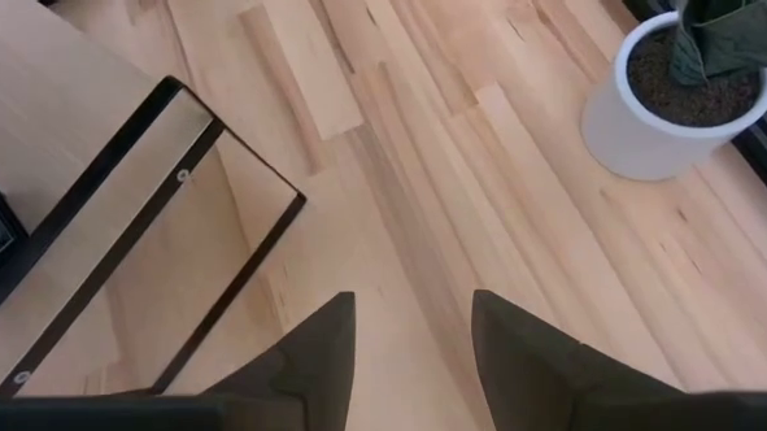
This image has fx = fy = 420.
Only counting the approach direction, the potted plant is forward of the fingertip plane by 0.191 m.
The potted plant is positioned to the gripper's right.
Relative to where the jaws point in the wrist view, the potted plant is 0.050 m up.
